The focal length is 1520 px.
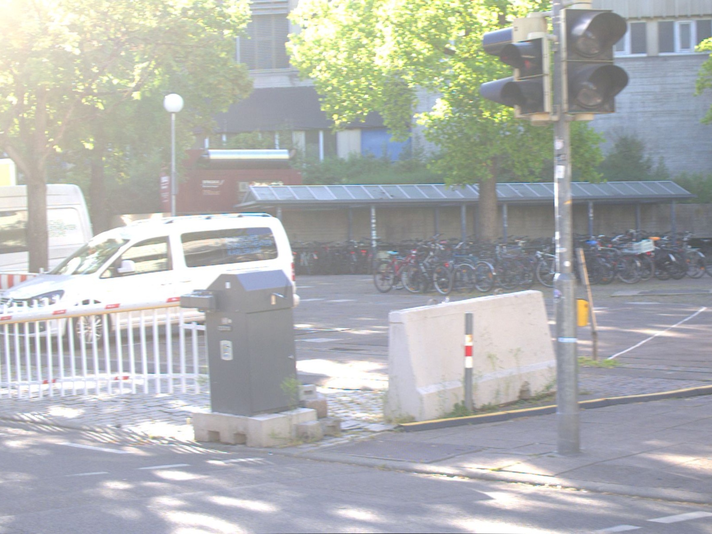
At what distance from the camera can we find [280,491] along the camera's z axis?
1031cm

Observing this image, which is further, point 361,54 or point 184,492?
point 361,54

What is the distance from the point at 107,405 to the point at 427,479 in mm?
6180

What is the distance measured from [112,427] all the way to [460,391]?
3458 mm

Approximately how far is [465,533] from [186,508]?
1.91m

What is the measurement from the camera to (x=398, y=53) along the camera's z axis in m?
40.7

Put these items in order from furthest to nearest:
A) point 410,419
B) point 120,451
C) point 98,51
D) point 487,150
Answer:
point 487,150 → point 98,51 → point 410,419 → point 120,451

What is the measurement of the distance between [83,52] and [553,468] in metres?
16.4

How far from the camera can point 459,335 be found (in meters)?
13.7

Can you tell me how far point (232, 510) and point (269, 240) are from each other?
14.9m

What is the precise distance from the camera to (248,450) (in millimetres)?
12786

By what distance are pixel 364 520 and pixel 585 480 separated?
6.45ft

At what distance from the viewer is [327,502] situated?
9.75 metres

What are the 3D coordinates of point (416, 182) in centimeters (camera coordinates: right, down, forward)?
(194, -271, 4916)

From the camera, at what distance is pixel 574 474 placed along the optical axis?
1038 centimetres

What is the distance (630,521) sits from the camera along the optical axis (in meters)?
8.70

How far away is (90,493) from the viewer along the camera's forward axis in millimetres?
10263

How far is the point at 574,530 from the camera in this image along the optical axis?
8.63m

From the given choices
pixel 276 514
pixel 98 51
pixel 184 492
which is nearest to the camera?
pixel 276 514

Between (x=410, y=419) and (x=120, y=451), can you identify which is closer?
(x=120, y=451)

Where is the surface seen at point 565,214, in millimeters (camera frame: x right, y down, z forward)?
(7203, -1780, 52198)

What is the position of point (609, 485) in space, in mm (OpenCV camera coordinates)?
(1667, 1427, 9995)

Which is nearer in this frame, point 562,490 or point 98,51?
point 562,490
